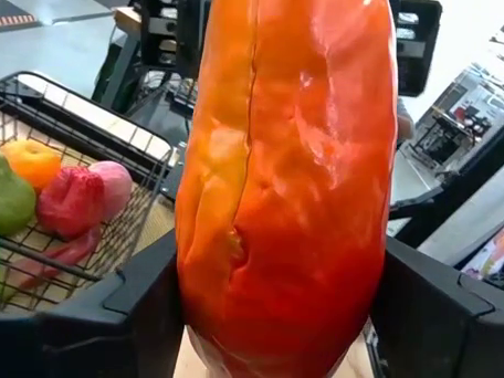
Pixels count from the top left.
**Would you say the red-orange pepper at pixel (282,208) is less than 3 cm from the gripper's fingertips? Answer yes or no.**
no

